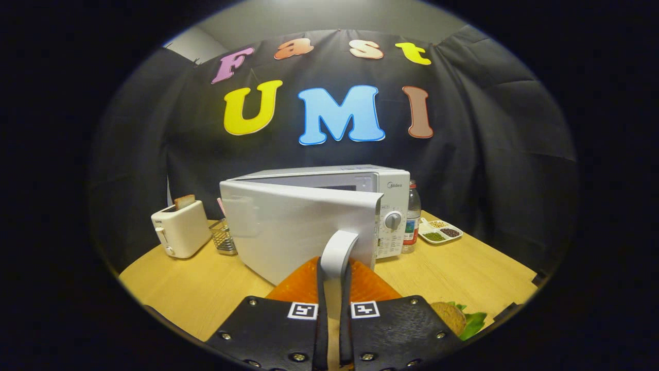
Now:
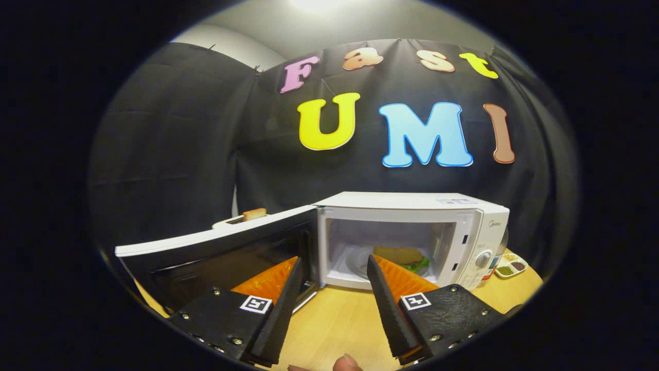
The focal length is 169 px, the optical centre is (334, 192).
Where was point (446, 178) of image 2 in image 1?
[360, 153]
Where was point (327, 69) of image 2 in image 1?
[258, 60]
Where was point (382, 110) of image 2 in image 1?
[301, 95]
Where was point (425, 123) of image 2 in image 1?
[340, 104]
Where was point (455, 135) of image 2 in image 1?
[368, 114]
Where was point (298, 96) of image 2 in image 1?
[226, 85]
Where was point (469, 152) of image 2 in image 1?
[381, 128]
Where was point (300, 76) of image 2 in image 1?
[232, 67]
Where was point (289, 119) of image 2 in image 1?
[216, 108]
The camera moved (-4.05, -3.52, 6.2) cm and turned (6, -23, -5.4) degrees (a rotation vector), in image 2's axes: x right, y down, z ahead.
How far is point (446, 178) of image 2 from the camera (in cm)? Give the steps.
In image 1: (360, 153)
Lens distortion: too large to triangulate
Estimated depth: about 50.8 cm
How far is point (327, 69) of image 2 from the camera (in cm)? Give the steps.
In image 1: (258, 60)
Lens distortion: too large to triangulate
Estimated depth: about 68.4 cm
